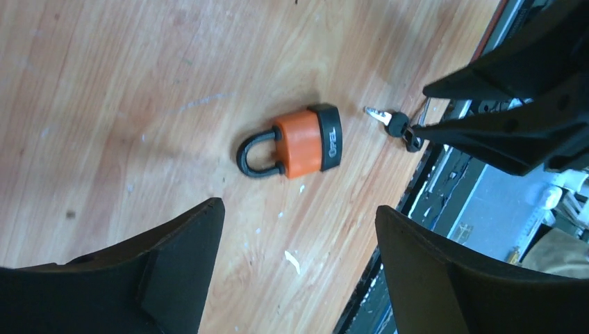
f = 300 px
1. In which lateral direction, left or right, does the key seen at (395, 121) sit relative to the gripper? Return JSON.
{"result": "right"}
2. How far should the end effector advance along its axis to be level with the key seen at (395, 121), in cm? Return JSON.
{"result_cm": 12.0}
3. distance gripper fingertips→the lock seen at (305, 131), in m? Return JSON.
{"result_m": 0.062}
